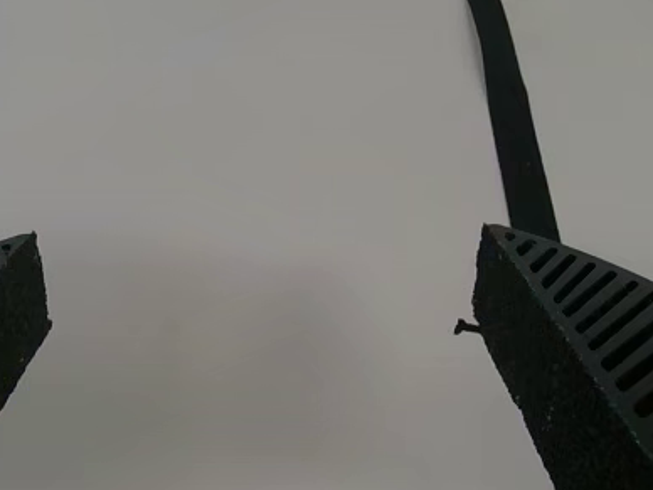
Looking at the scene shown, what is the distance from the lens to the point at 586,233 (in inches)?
13.71

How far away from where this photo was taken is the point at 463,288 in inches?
12.81

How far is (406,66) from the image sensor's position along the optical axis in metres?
0.429

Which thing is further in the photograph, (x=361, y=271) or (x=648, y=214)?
(x=648, y=214)

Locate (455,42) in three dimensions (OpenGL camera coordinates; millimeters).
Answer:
(86, 135, -447)

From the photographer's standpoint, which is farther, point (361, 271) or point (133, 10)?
point (133, 10)

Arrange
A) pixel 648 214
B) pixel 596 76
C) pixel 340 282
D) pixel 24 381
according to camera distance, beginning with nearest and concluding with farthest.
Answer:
pixel 24 381 < pixel 340 282 < pixel 648 214 < pixel 596 76

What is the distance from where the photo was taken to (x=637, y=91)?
1.382ft

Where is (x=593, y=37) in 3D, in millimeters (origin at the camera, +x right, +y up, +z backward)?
(180, 140, -455)

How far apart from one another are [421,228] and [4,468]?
0.732ft

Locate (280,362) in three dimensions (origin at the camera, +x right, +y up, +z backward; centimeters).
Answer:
(-2.1, -5.3, -29.5)

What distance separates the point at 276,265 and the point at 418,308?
0.237 feet

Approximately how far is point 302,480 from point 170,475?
0.053 metres

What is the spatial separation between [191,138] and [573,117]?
228mm

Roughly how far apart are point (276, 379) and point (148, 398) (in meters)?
0.056

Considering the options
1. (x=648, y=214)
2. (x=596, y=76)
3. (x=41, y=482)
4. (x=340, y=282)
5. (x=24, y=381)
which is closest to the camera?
(x=41, y=482)

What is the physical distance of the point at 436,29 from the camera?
0.456 m

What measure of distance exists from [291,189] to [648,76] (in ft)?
0.817

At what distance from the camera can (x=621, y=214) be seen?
35.7 centimetres

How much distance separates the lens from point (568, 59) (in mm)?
438

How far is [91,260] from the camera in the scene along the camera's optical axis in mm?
325

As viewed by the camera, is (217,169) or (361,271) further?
(217,169)

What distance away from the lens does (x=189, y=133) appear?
0.384 metres
